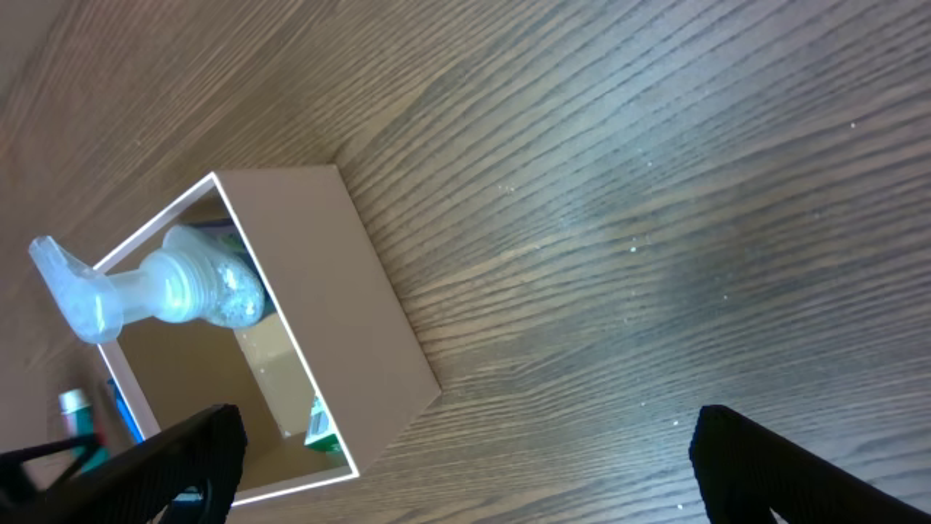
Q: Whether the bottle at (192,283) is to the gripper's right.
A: No.
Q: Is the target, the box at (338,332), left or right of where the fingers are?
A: Left.
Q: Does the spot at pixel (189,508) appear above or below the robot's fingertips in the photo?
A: Below.
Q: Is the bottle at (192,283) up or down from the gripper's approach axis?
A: Down.
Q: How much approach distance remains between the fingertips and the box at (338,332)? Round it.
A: Around 17 centimetres.
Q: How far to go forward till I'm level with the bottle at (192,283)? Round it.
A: Around 15 centimetres.
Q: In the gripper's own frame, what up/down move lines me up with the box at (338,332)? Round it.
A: Down: 9 centimetres.
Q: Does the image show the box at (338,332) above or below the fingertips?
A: Above.
